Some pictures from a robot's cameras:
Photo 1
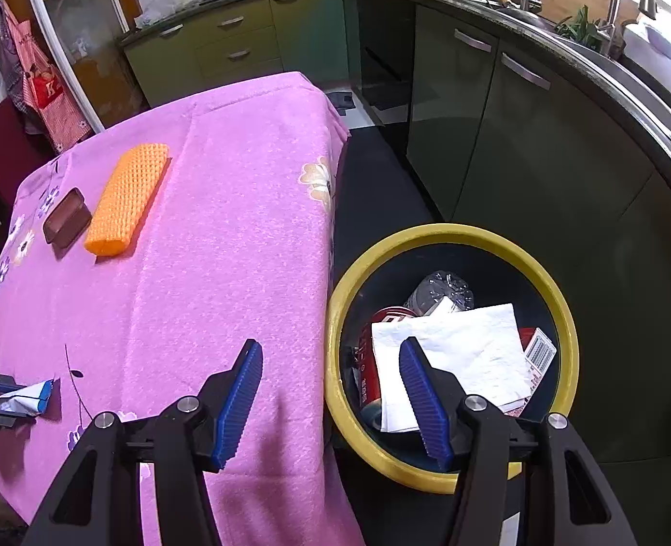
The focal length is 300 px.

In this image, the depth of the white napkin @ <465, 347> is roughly 0.22 metres.
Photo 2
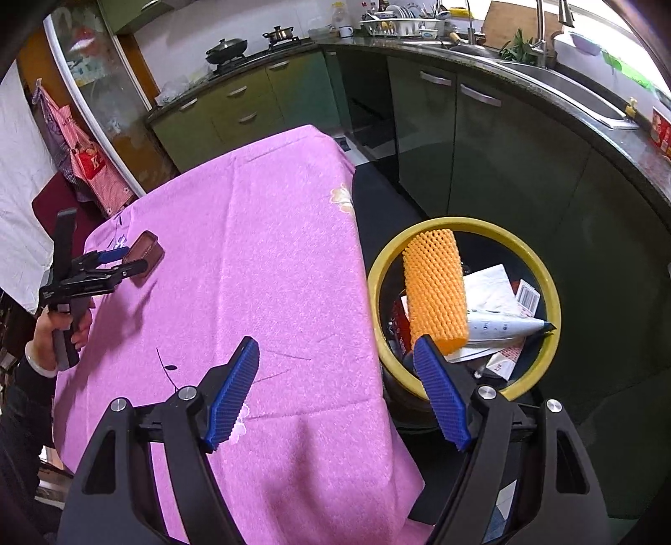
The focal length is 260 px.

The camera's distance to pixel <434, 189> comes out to 0.92 metres.
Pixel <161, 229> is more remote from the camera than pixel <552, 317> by 0.16 metres.
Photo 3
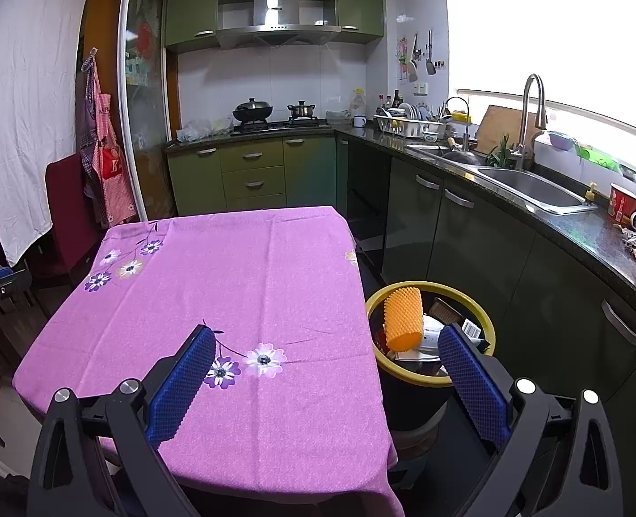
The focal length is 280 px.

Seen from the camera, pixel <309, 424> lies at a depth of 0.24 metres.
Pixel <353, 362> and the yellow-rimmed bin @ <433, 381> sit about 0.12 metres from each other.
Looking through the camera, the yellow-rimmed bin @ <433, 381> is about 0.32 metres away.
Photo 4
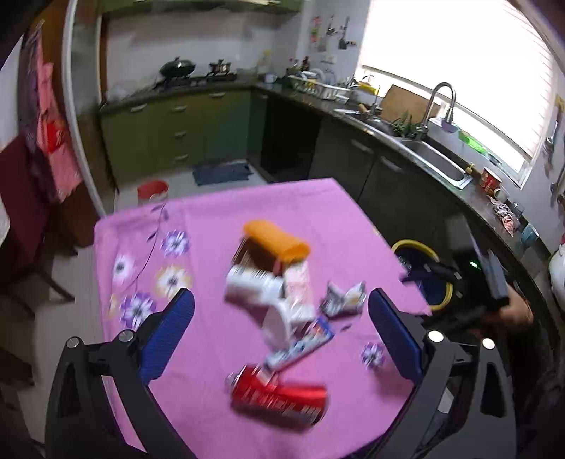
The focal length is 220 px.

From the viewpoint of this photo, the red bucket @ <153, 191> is 1.35 metres away.
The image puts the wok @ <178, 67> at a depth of 1.21 metres.
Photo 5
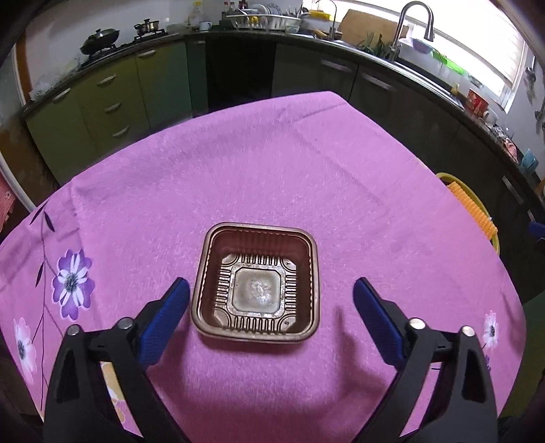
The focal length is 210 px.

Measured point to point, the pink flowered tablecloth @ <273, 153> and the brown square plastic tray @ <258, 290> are 0.14 metres apart.
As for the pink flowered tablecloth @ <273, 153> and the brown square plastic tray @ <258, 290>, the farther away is the pink flowered tablecloth.
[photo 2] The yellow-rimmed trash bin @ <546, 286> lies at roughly 0.23 metres from the camera.
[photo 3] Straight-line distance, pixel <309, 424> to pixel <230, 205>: 1.97 metres.
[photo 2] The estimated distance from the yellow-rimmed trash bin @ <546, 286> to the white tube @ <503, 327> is 0.09 metres.
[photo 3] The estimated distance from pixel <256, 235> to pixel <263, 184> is 1.51 metres.
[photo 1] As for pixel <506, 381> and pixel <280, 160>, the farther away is pixel <280, 160>.
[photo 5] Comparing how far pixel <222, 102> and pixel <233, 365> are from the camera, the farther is pixel <222, 102>.
